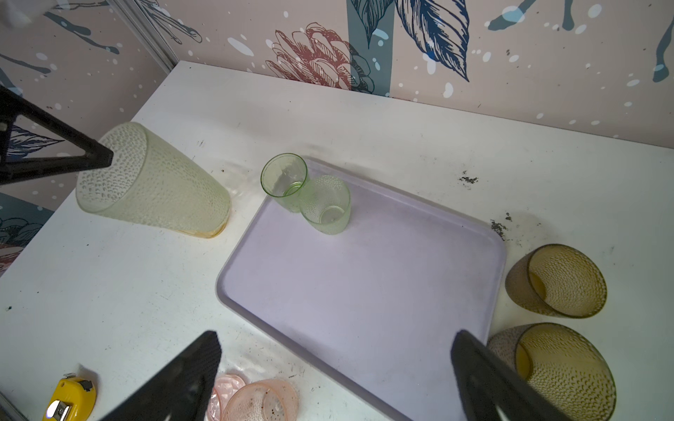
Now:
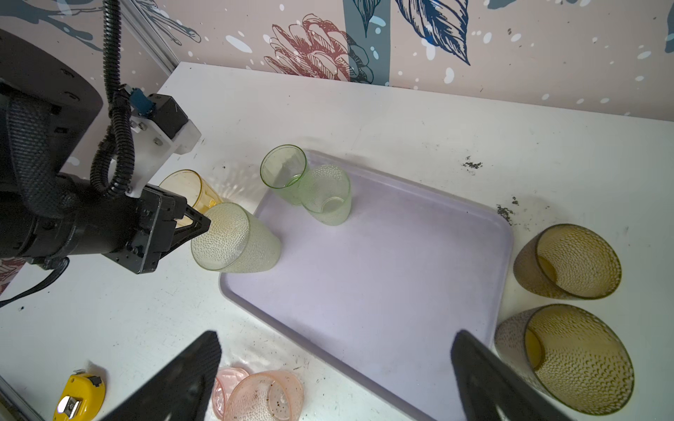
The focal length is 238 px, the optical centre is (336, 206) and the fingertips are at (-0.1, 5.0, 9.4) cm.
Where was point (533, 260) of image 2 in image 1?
[525, 277]
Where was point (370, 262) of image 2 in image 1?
[367, 272]
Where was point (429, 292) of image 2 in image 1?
[423, 304]
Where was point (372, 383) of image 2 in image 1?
[366, 393]
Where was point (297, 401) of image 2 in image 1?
[292, 411]
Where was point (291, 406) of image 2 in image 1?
[287, 415]
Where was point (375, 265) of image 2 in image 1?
[371, 275]
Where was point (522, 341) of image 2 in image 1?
[513, 357]
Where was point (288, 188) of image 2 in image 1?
[288, 197]
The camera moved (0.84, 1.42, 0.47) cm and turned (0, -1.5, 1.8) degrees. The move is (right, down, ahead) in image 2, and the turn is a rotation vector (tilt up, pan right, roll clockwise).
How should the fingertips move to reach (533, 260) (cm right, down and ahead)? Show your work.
Match in image 1: (525, 277)
Lens distortion: small
Without the rotation = (525, 277) rotated by (0, 1.5, -1.8) degrees = (538, 272)
Parallax in y = 272 - 260 = 12 px
Pixels from centre = 272 - 206 = 66 px
Depth = (focal length * move down - pixels from centre * move ahead) / parallax = (238 * 1.42 - 66 * 0.47) / 12 = (337.96 - 31.02) / 12 = 306.94 / 12 = 25.6 cm
Right of the camera: about 21.4 cm
Down from the camera: about 5.5 cm
Offset = (right, down, depth) - fingertips = (21.4, 5.5, 25.6) - (-0.1, 5.0, 9.4) = (21.5, 0.5, 16.2) cm
Is that point where the fingertips would close? no
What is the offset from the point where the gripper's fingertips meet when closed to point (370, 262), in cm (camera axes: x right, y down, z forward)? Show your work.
Match in image 1: (367, 272)
Lens distortion: small
Without the rotation = (367, 272) rotated by (0, 1.5, -1.8) degrees = (375, 271)
Parallax in y = 271 - 262 = 9 px, too small to triangulate
Depth by eye: about 35.4 cm
Right of the camera: about 5.2 cm
Down from the camera: about 7.8 cm
Offset = (right, down, depth) - fingertips = (5.2, 7.8, 35.4) - (-0.1, 5.0, 9.4) = (5.3, 2.8, 26.0) cm
Is that point where the fingertips would close? no
